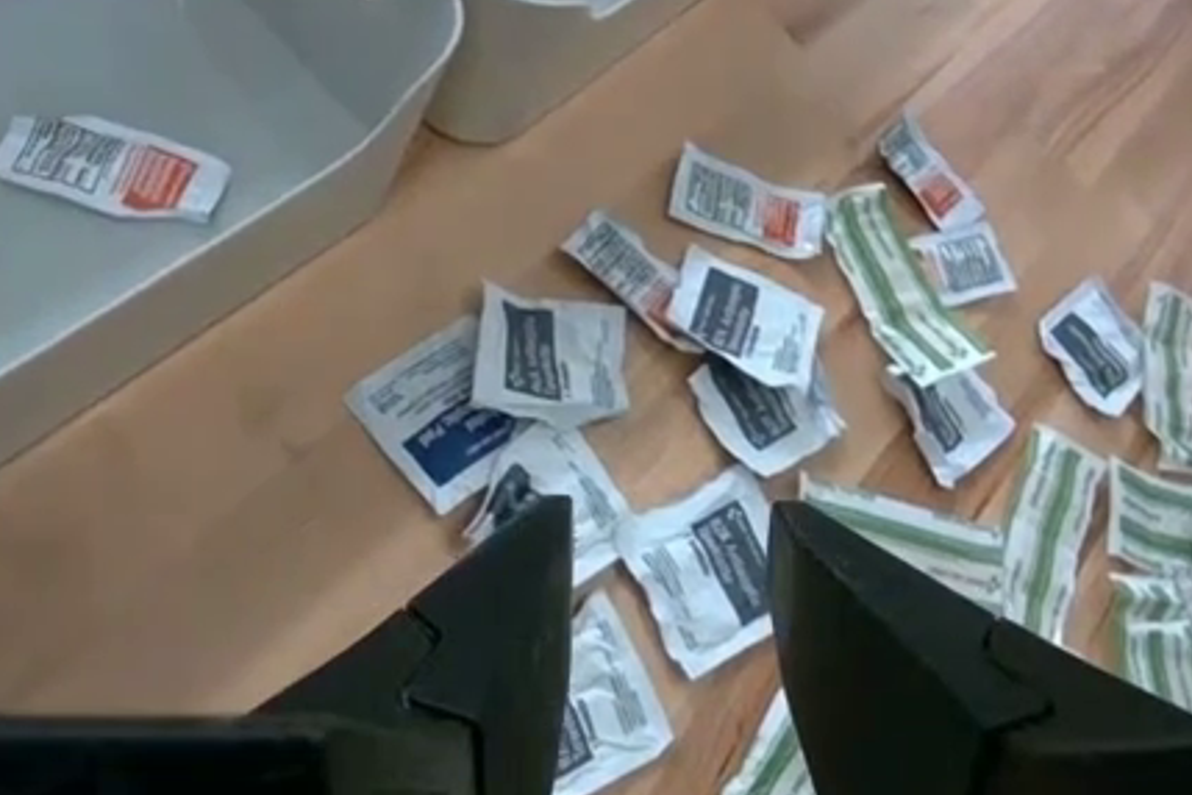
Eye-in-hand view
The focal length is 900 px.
### Jaw opening for the white sachet @ 737,309?
About 0.055 m.

### Which one is less deep in the scene, the packet @ 81,159 or the green-and-white bandage strip @ 921,334?
The packet is nearer the lens.

### If I'm looking through this camera, how far away is the white sachet @ 737,309?
I'd say 0.324 m.

